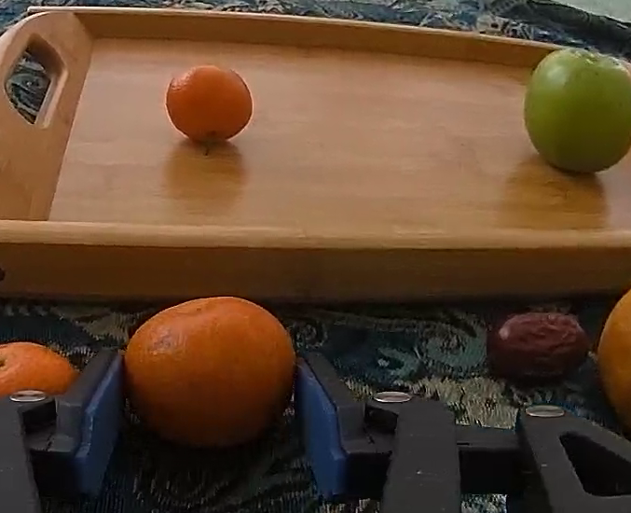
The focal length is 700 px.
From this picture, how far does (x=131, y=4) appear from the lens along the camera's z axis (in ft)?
1.514

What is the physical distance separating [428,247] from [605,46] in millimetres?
474

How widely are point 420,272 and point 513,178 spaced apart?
10.9cm

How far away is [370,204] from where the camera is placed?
10.40 inches

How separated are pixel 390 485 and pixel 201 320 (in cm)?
7.2

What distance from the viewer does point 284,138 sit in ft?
0.992

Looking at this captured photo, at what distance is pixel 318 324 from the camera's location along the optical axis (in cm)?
20.8

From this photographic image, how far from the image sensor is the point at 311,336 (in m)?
0.204

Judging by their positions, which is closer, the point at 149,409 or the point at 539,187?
the point at 149,409

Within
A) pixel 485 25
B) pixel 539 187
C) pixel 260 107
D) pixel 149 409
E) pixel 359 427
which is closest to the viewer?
pixel 359 427

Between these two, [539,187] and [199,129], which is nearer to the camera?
[199,129]

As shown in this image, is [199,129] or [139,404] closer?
[139,404]

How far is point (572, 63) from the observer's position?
0.955 feet

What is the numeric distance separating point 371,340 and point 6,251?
0.109 m

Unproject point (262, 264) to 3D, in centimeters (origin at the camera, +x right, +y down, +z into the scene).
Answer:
(-1.5, 0.2, 20.0)

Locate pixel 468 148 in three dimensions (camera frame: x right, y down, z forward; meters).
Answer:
(0.072, -0.049, 0.319)

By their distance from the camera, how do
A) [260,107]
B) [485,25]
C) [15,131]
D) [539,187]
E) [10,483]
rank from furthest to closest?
[485,25] > [260,107] > [539,187] > [15,131] > [10,483]

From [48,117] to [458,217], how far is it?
170mm

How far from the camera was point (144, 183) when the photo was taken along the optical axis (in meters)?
0.252

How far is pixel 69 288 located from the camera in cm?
19.2

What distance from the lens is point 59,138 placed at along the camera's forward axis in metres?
0.264

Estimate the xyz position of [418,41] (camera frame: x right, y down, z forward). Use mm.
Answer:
(68, -135, 426)

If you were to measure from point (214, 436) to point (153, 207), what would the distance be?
11.8 centimetres
